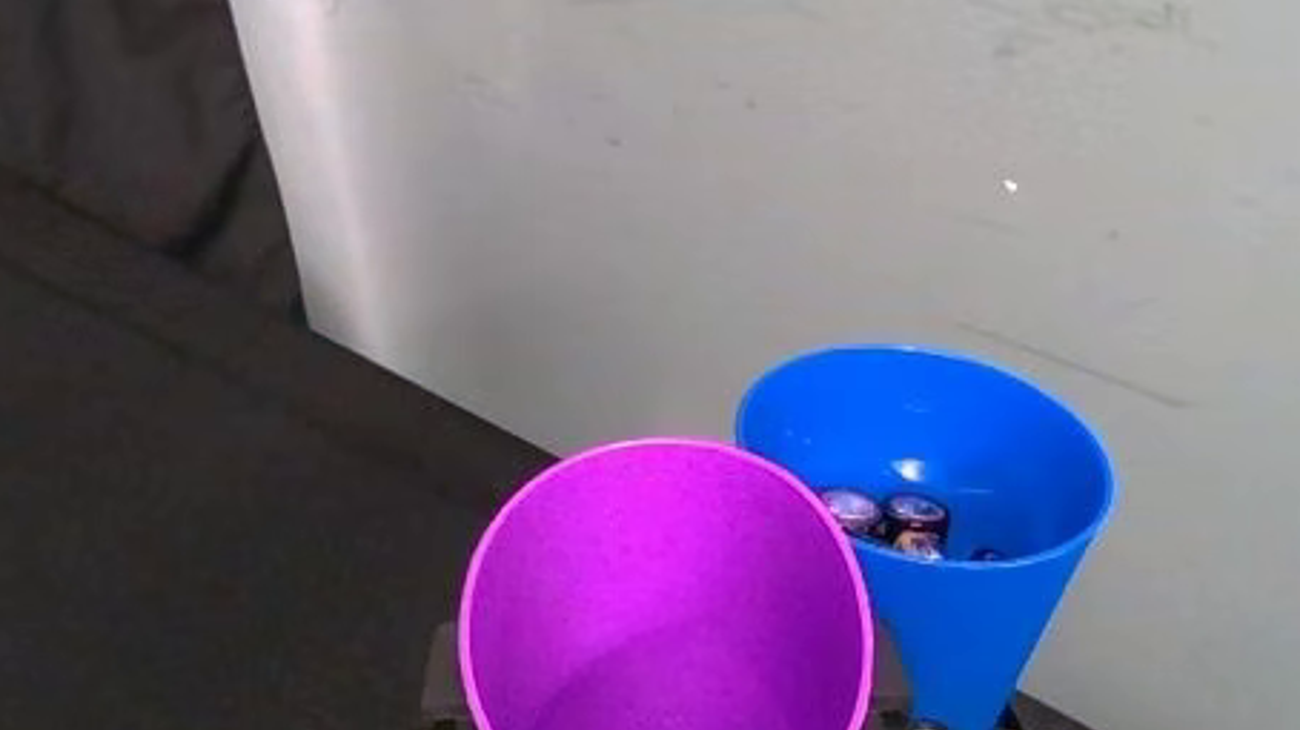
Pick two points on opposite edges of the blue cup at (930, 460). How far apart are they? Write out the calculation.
True size ~ 6.2 cm
Edge pixels: (857, 348), (1042, 631)
Size in the image = sqrt((1042 - 857)**2 + (631 - 348)**2) = 338 px
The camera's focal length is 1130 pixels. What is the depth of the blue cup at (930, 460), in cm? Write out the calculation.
Depth = focal length * true size / size in the image = 1130 * 6.2 / 338 = 20.7 cm
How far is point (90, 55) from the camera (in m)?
0.779
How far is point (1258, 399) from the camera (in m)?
0.540
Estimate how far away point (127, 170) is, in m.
0.818
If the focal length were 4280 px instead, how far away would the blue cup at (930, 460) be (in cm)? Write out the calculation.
Depth = focal length * true size / size in the image = 4280 * 6.2 / 338 = 78.5 cm
